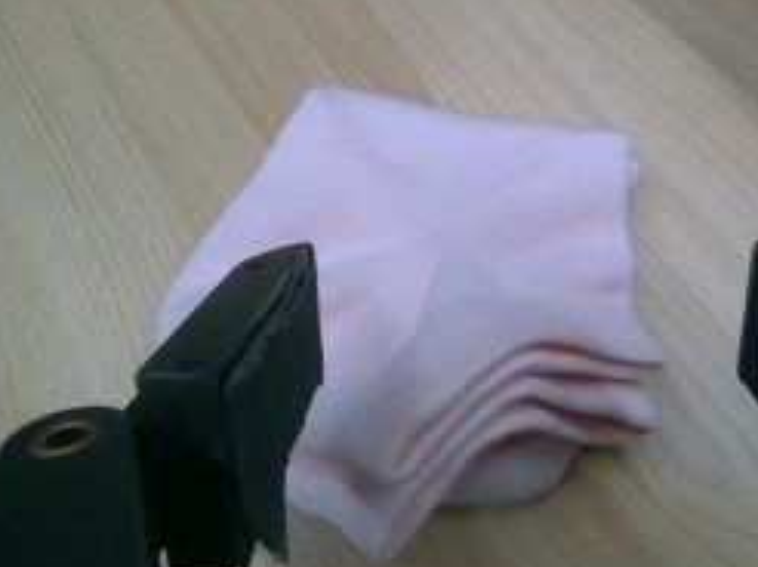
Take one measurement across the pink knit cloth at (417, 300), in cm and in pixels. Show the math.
Actual span ≈ 9.7 cm
Edge pixels: (377, 559), (448, 111)
Span in the image = sqrt((448 - 377)^2 + (559 - 111)^2) = 454 px
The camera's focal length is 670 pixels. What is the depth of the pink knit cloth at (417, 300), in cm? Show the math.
Depth = focal length * actual span / span in the image = 670 * 9.7 / 454 = 14.3 cm
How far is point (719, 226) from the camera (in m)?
0.162
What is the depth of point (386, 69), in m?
0.186
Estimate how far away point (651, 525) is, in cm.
12.9
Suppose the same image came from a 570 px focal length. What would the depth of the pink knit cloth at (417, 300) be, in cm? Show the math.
Depth = focal length * actual span / span in the image = 570 * 9.7 / 454 = 12.2 cm
